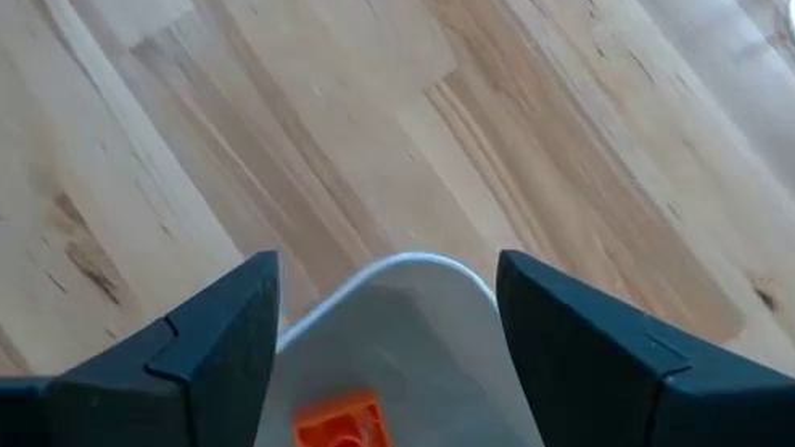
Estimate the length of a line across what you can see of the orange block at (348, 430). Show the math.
True size ≈ 3.4 cm
Endpoints: (295, 430), (385, 430)
Apparent size = 385 − 295 = 90 px
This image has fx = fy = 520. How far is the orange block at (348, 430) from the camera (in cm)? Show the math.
Distance from the camera = focal length × true size ÷ apparent size = 520 × 3.4 ÷ 90 = 19.6 cm
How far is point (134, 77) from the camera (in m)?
0.224
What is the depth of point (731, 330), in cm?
23.5
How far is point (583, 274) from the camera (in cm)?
23.1
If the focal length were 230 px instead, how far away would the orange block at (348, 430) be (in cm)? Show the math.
Distance from the camera = focal length × true size ÷ apparent size = 230 × 3.4 ÷ 90 = 8.7 cm
